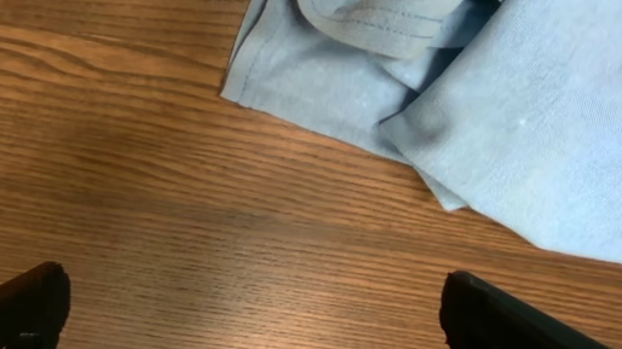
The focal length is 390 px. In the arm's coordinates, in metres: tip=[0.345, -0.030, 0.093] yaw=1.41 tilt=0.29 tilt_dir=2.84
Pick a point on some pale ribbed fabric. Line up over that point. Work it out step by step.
Pale ribbed fabric: at (443, 50)
Going straight down, the gripper lands at: (247, 181)
Gap right in the picture ≈ 0.087 m
Gap up in the picture ≈ 0.065 m
Picture right, in the arm's axes = (cos(yaw), sin(yaw)) = (cos(1.41), sin(1.41)) = (0.160, 0.987)
Picture up, in the arm's axes = (-sin(yaw), cos(yaw)) = (-0.987, 0.160)
Move = gap right · picture right + gap up · picture up = 0.087 · (0.160, 0.987) + 0.065 · (-0.987, 0.160) = (-0.050, 0.096) m
Target = tip + move = (0.345, -0.030) + (-0.050, 0.096) = (0.295, 0.066) m
Distance to move = √((-0.050)² + 0.096²) = 0.108 m
Lined up to begin with (within 0.02 m)? 0.108 ≥ 0.02, so no
